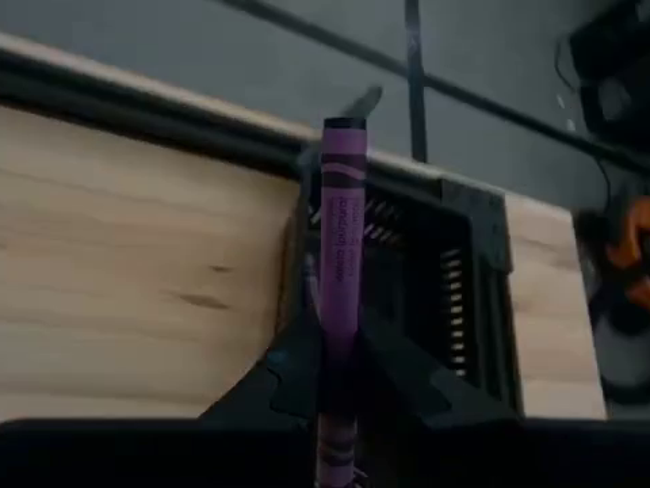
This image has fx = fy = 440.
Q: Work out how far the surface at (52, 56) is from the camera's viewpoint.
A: The estimated depth of the surface at (52, 56) from the camera is 0.228 metres.
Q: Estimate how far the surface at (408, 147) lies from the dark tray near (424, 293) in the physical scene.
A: The Euclidean distance from the dark tray near (424, 293) to the surface at (408, 147) measures 1.287 metres.
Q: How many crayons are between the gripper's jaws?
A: Just one.
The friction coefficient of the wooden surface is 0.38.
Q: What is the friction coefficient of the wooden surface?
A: The wooden surface has a friction coefficient of 0.38.
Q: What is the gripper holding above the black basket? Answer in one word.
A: Crayon
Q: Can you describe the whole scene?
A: A dark gripper holds a purple crayon upright in the middle of a dim view. Behind it are a black slotted basket and a pale wooden surface with visible grain. A grey floor with dark lines and some blurry black and orange objects can be seen beyond.
